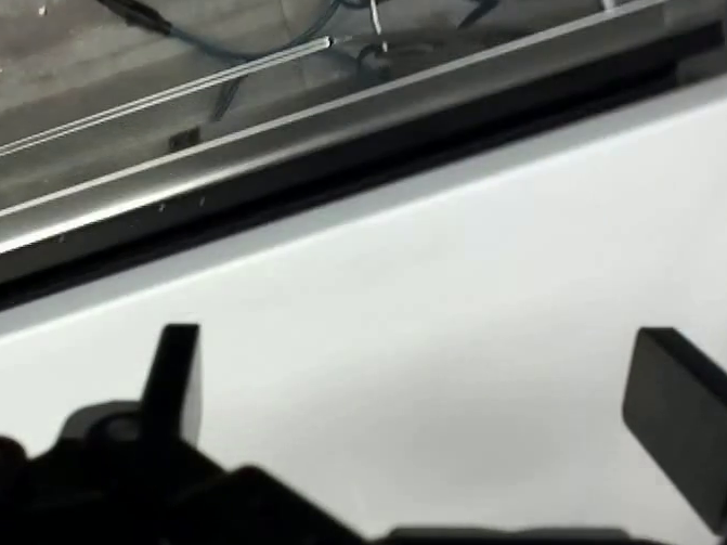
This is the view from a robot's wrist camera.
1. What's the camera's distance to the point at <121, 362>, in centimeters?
About 32.8 centimeters.
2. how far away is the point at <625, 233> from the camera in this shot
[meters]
About 0.356 meters.
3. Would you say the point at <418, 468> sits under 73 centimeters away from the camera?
Yes.
